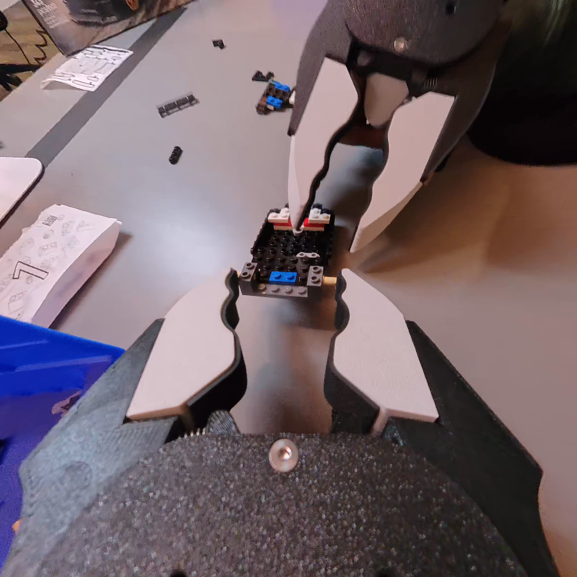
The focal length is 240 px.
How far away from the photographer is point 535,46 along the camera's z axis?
0.621ft

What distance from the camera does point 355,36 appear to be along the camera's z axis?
0.125m

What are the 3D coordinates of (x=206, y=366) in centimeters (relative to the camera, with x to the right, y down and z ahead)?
(-2.4, 2.3, 7.1)

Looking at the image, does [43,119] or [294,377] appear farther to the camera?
[43,119]

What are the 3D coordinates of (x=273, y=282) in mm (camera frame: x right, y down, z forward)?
(-9, -3, 148)

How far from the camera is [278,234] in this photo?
0.184m

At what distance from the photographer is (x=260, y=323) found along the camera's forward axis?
0.174 meters

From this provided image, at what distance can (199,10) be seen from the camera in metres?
0.425

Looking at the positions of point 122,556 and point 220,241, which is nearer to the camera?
point 122,556

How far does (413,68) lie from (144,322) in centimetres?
23.3

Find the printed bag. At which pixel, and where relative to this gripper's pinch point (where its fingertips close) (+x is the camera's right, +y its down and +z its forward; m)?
(53, 259), offset (-0.205, -0.016, 0.068)

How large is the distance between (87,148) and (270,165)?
23.2 centimetres

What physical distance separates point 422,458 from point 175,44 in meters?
0.569

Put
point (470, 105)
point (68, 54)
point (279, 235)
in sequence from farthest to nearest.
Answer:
point (68, 54)
point (279, 235)
point (470, 105)

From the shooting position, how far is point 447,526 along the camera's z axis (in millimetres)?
41

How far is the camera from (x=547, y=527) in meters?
0.114

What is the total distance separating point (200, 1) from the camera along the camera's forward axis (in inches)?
17.44

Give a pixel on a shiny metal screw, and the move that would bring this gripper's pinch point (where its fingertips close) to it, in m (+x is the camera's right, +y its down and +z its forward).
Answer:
(283,454), offset (0.000, 0.045, -0.092)

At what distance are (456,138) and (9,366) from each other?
0.256 metres

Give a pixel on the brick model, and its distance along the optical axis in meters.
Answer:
[288, 259], 0.161 meters

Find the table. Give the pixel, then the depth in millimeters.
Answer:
(468, 312), 159 millimeters
